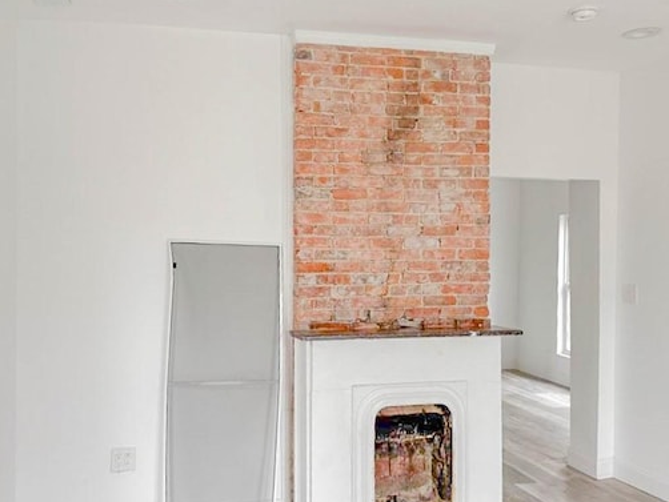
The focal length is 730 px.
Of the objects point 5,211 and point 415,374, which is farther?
point 415,374

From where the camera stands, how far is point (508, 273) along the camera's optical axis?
9.02m

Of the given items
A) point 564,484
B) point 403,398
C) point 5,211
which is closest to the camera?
point 5,211

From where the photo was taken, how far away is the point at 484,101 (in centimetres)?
406

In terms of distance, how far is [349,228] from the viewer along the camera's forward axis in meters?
3.85

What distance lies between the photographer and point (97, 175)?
144 inches

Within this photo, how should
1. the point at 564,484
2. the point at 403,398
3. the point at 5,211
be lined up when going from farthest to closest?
1. the point at 564,484
2. the point at 403,398
3. the point at 5,211

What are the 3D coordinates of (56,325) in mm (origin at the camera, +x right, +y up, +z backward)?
(-1372, -369, -3612)

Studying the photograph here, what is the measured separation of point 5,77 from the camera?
3.24m

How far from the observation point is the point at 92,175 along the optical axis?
3658 millimetres

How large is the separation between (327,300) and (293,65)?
4.04 ft

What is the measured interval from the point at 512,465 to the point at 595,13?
3.01m

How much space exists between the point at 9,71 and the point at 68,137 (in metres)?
0.41

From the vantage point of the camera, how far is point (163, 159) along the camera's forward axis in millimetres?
3743

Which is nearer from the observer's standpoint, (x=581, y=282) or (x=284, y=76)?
(x=284, y=76)

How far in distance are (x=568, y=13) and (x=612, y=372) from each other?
2380mm

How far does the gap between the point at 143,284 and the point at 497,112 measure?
7.53 feet

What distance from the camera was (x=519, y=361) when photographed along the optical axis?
895 centimetres

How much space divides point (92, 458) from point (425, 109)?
2.51m

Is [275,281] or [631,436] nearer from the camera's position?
[275,281]

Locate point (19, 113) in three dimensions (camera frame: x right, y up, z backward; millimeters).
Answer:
(-1530, 666, -3566)

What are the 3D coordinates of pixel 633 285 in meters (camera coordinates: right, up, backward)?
(1.88, -0.22, -4.57)

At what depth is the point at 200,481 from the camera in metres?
3.70
